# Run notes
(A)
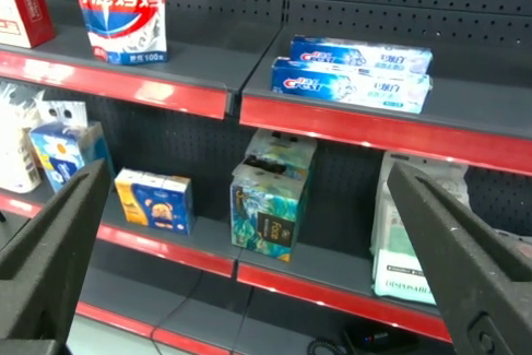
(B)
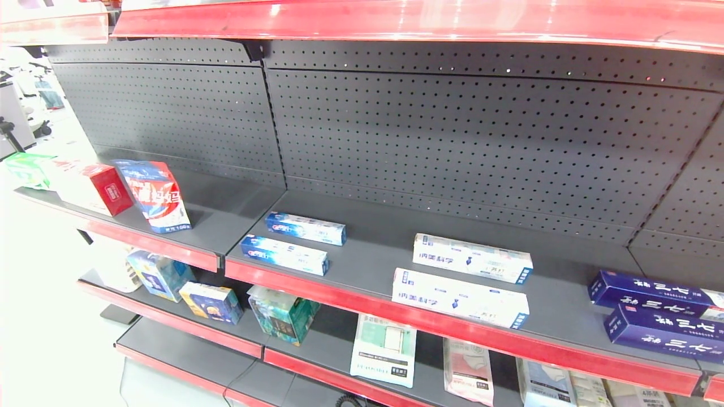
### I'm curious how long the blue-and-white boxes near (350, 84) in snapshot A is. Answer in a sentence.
The span of the blue-and-white boxes near (350, 84) in snapshot A along its longest direction is 7.7 inches.

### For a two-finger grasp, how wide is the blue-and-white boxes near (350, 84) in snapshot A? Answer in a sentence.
Measured across, the blue-and-white boxes near (350, 84) in snapshot A comes to 1.8 inches.

